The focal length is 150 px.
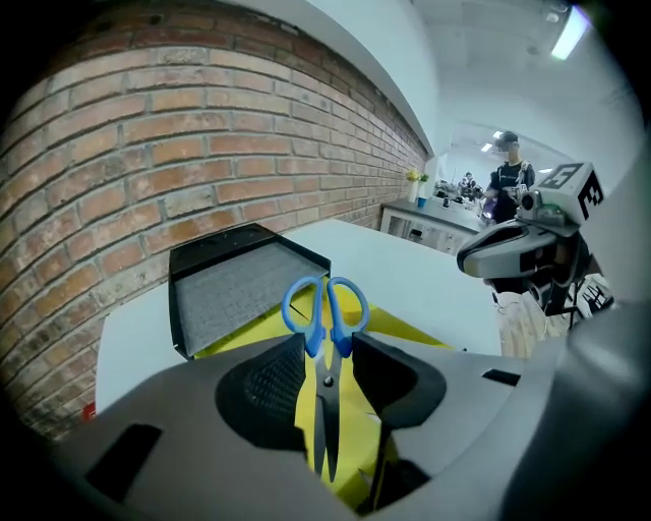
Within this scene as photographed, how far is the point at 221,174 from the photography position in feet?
0.95

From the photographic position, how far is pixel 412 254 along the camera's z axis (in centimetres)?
40.0

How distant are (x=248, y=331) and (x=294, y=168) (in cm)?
45.5

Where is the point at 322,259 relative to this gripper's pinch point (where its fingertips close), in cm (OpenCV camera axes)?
(-1.2, -5.3, 11.0)

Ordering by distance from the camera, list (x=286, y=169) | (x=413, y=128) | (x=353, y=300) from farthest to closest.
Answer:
(x=413, y=128) → (x=286, y=169) → (x=353, y=300)

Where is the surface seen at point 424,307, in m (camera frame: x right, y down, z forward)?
(0.174, 0.084, 0.237)

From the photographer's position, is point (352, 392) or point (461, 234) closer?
point (352, 392)

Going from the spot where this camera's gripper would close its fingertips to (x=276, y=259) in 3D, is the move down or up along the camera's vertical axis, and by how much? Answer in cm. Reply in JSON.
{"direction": "up", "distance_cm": 5.3}

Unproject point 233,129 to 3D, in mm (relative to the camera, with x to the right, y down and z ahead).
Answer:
(-213, -302, 261)

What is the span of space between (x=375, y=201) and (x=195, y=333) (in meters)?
1.06

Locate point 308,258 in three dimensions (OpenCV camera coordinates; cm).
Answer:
(-2.6, -0.1, 24.0)

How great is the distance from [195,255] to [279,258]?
149 mm

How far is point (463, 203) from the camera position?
6.006 ft

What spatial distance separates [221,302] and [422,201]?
1376 mm

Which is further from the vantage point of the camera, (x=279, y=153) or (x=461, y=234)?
(x=461, y=234)

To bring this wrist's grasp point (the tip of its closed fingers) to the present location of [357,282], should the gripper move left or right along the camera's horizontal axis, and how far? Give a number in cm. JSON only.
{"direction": "right", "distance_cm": 5.4}

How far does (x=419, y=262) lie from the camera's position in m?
0.37

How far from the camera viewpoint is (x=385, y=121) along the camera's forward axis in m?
0.71

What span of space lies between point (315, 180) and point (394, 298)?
46.9 cm

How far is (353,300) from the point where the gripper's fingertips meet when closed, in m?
0.10

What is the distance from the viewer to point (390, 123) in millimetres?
765

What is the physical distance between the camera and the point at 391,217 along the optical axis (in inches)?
41.16

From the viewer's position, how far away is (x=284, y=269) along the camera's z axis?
0.725ft

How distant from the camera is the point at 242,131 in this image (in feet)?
0.91

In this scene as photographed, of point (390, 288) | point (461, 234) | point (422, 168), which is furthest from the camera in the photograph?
point (422, 168)

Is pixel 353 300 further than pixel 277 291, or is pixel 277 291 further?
pixel 353 300

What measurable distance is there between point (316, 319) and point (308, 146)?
0.53 metres
